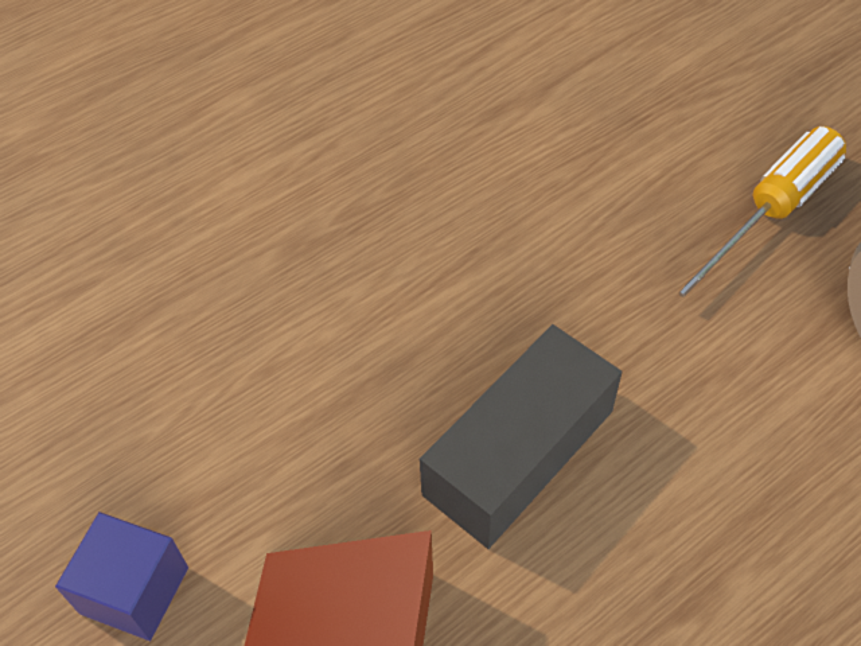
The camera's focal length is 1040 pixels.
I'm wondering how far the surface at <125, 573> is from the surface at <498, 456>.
12.8 cm.

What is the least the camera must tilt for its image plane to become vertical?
55°.

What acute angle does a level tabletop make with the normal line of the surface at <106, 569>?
90°.

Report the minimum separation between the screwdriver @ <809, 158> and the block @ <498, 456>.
5.6 cm.

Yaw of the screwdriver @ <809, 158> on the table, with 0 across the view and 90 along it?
47°.

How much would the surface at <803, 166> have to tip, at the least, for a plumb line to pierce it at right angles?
8°.

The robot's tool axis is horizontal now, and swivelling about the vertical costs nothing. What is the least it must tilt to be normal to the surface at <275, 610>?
57°.

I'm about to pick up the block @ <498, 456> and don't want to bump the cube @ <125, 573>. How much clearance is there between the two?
8.6 cm.

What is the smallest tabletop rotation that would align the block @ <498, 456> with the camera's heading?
43°.

